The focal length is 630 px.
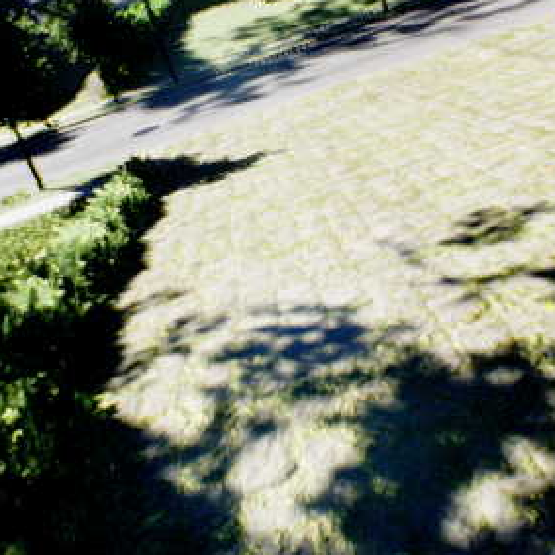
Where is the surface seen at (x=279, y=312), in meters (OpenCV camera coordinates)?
(0.01, 0.28, 5.68)

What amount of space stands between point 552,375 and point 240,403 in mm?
2057

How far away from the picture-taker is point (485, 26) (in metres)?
17.3

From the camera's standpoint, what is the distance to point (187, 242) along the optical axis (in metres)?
8.62

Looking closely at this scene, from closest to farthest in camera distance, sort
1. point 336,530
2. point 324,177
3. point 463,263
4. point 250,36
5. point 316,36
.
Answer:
point 336,530
point 463,263
point 324,177
point 316,36
point 250,36

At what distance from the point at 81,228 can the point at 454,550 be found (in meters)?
7.30

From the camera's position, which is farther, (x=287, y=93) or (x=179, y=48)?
(x=179, y=48)

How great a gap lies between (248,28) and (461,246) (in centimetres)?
2994

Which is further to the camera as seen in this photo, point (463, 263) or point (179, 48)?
point (179, 48)

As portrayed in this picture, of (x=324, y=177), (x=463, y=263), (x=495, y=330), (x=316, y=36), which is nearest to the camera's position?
(x=495, y=330)

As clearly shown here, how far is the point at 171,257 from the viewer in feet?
26.9

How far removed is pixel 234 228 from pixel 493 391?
5067mm

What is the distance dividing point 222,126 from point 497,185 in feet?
35.6

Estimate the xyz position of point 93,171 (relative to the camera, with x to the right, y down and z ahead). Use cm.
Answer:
(-488, -285, 1627)

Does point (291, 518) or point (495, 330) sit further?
point (495, 330)

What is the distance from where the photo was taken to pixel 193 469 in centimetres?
423

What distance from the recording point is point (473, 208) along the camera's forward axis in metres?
6.40

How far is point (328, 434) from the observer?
4.11m

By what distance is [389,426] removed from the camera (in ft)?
13.1

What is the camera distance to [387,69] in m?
16.2

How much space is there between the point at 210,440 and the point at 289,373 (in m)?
0.74

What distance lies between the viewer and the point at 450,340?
4.51 m

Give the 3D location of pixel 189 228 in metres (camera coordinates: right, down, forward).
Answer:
(-1.30, -0.76, 9.23)
